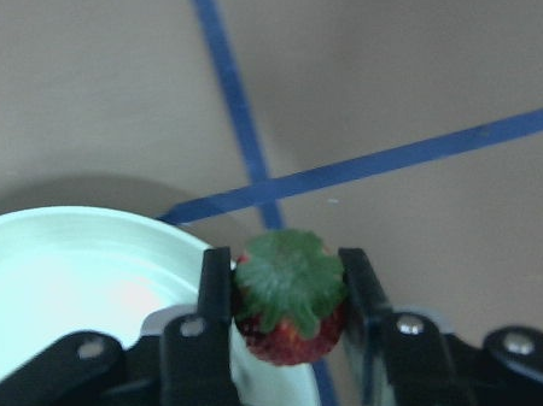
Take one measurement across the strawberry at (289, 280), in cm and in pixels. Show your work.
Physical size ≈ 3.4 cm
Opposite edges: (289, 230), (289, 364)
Apparent size = 364 - 230 = 134 px
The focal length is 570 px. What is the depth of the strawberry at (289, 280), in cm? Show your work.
Depth = focal length · physical size / apparent size = 570 · 3.4 / 134 = 14.5 cm
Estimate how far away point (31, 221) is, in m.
0.23
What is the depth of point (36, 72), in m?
0.24
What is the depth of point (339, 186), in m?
0.25
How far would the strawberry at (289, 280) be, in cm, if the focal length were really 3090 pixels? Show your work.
Depth = focal length · physical size / apparent size = 3090 · 3.4 / 134 = 78.4 cm
